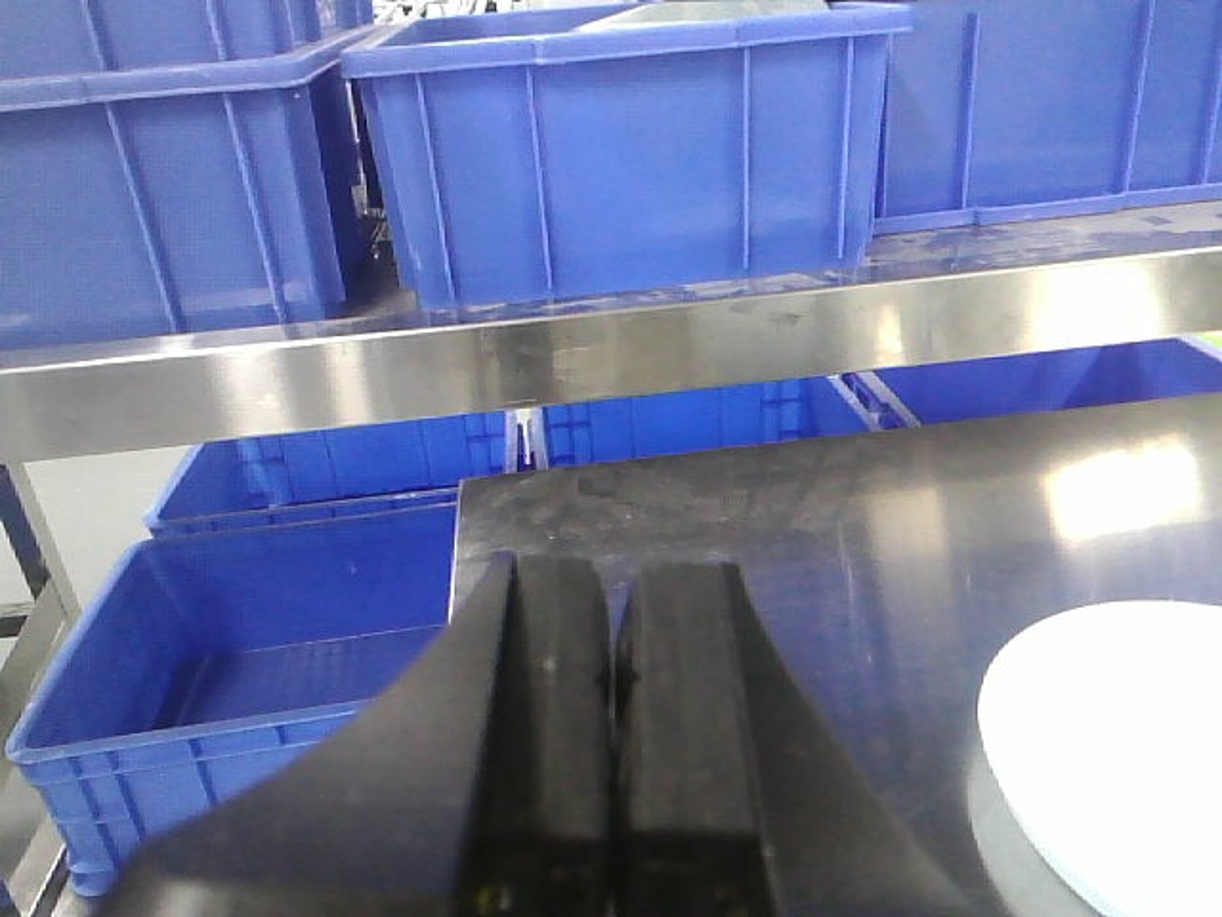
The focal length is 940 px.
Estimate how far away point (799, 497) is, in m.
0.559
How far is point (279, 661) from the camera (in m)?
1.145
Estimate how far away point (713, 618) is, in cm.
10.0
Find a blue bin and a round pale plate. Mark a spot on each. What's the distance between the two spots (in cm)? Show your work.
Blue bin: at (558, 161), depth ~ 60.0 cm
Round pale plate: at (1100, 702), depth ~ 38.3 cm
Gap in the image plane ~ 35.8 cm
Depth gap = 60.0 - 38.3 = 21.7 cm
Straight-line distance = sqrt(gap in the image plane**2 + depth gap**2) = sqrt(35.8**2 + 21.7**2) = 41.9 cm
